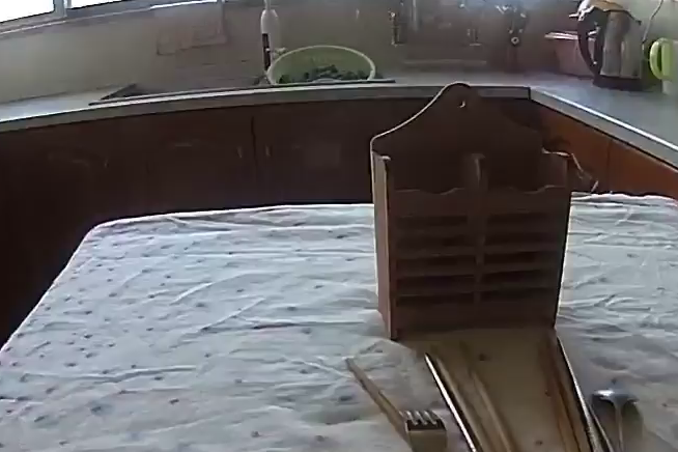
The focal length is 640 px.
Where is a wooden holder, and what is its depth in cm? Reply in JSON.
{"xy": [472, 200], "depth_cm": 44.6}
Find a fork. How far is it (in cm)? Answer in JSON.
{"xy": [425, 434], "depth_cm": 37.3}
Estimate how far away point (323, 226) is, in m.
0.72
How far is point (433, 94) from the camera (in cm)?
151.8
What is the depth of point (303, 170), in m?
1.62
